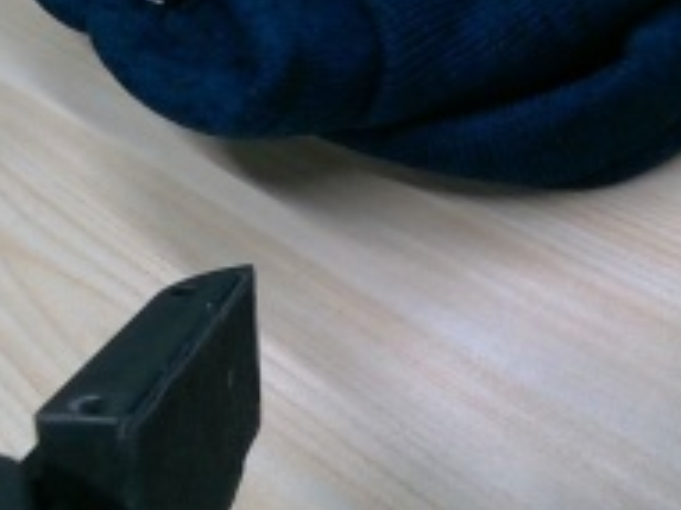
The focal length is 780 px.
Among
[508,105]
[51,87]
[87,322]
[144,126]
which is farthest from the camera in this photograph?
[51,87]

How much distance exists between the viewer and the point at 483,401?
0.139m

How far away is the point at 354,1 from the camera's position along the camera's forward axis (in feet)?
0.495

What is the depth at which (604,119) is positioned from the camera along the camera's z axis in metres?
0.147

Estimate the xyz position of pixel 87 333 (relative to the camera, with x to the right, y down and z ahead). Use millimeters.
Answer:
(-53, 17, 172)

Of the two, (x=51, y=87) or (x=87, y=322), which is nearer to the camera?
(x=87, y=322)

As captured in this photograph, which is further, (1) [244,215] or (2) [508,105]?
(1) [244,215]

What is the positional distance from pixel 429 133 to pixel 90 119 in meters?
0.110

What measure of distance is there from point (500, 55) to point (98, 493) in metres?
0.112

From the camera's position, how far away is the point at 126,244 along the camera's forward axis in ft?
0.616

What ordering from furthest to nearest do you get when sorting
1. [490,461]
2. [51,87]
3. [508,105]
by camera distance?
1. [51,87]
2. [508,105]
3. [490,461]

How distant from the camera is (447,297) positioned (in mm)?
156

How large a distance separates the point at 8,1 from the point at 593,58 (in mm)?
212

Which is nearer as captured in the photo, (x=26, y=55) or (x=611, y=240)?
(x=611, y=240)

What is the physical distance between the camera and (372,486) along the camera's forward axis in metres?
0.134

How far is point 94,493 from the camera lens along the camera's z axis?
0.222ft

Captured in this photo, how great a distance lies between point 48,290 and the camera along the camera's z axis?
184 millimetres

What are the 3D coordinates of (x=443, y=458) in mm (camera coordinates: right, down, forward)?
(18, 35, 134)

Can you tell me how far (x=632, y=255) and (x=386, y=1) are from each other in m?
0.070

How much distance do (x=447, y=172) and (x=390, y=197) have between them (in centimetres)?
1.9

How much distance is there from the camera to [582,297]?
0.148 m

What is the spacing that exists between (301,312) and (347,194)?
34 millimetres

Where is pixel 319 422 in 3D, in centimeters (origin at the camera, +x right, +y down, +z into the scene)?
(-0.3, 3.1, 14.5)
